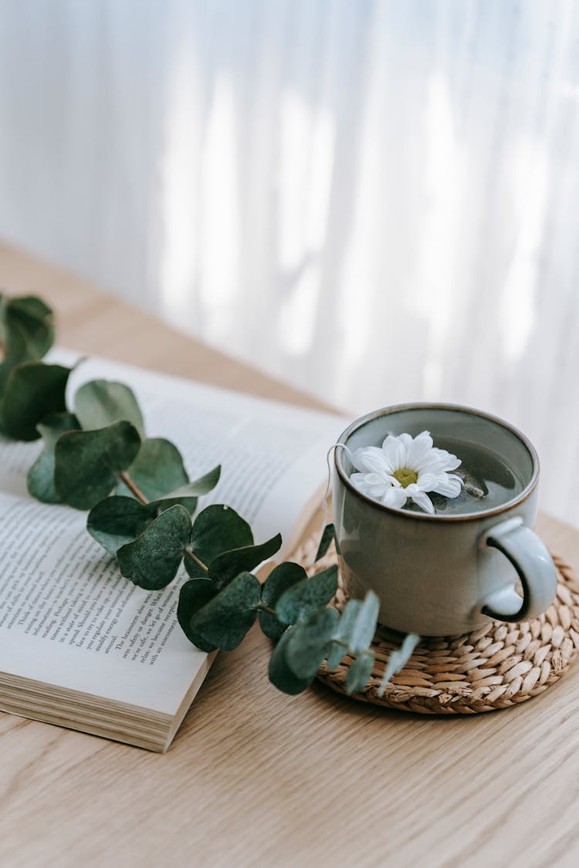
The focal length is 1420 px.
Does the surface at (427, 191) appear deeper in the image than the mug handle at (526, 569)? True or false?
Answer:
true
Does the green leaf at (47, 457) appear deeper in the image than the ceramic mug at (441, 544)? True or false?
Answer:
true
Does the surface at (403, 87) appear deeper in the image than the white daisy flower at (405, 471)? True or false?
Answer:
true
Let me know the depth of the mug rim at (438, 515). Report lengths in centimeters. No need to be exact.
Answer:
56cm
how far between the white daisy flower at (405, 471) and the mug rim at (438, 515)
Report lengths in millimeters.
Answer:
42mm
